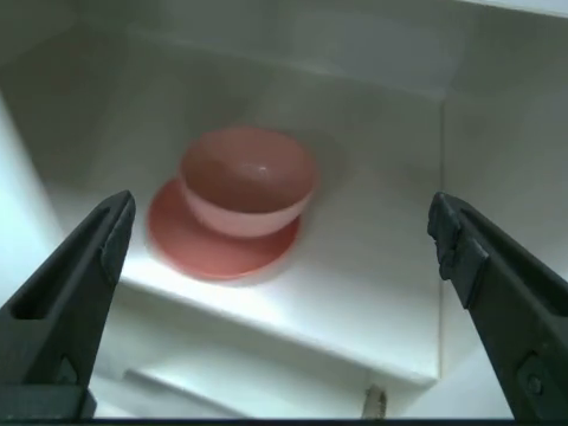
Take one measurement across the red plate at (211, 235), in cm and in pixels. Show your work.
Actual size ≈ 14.9 cm
Edge pixels: (148, 217), (281, 257)
Size in pixels = √((281 − 148)² + (257 − 217)²) = 139 px
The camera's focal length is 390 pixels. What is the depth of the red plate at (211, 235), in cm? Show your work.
Distance = focal length × actual size ÷ size in pixels = 390 × 14.9 ÷ 139 = 41.8 cm
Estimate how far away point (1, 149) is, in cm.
27.2
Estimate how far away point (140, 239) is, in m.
0.413
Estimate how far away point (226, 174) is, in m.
0.429
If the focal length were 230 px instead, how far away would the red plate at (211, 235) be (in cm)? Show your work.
Distance = focal length × actual size ÷ size in pixels = 230 × 14.9 ÷ 139 = 24.7 cm
